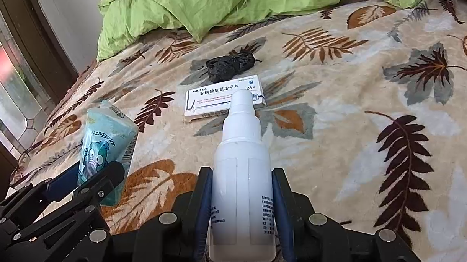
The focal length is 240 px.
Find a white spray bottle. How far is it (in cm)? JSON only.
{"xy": [242, 173], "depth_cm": 10.5}
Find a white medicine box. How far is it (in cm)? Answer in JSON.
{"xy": [223, 97], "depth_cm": 32.6}
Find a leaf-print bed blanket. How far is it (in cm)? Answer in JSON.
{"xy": [378, 93], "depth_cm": 26.3}
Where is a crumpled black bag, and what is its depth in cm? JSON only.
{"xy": [230, 65], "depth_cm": 38.3}
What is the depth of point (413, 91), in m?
0.241
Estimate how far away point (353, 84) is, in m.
0.291
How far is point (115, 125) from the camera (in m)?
0.169
